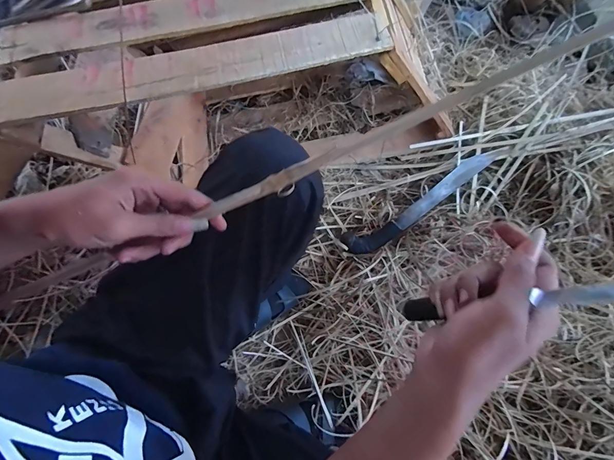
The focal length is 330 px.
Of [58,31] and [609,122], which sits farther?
[609,122]

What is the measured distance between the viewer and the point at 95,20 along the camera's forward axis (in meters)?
0.524

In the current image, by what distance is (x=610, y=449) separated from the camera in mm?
489

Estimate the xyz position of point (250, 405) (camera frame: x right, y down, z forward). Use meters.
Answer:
(-0.108, 0.338, 0.627)

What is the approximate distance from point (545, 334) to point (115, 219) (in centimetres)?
32.3

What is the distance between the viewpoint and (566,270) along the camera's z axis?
61.1cm

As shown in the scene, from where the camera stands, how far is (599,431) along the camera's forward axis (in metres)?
0.509

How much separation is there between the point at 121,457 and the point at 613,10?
4.000ft

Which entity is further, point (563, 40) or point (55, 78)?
point (563, 40)

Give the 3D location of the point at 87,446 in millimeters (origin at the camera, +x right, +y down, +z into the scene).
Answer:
(-151, 150, 225)

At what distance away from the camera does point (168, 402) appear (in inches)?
14.37

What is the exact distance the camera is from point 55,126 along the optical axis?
1.768 feet

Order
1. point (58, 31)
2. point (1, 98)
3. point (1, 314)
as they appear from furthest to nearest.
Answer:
1. point (1, 314)
2. point (58, 31)
3. point (1, 98)

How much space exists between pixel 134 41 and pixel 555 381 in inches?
34.63

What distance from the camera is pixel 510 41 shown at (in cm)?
82.9

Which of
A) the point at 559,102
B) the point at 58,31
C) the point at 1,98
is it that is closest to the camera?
the point at 1,98

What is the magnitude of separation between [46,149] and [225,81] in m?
0.310

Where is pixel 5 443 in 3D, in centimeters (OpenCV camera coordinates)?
(-17.1, 12.1, 18.5)

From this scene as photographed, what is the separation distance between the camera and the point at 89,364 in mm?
352

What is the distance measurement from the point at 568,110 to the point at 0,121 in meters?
1.077

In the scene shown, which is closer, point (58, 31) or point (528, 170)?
point (58, 31)

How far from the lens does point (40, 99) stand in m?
0.464

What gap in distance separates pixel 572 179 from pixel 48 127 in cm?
95.6
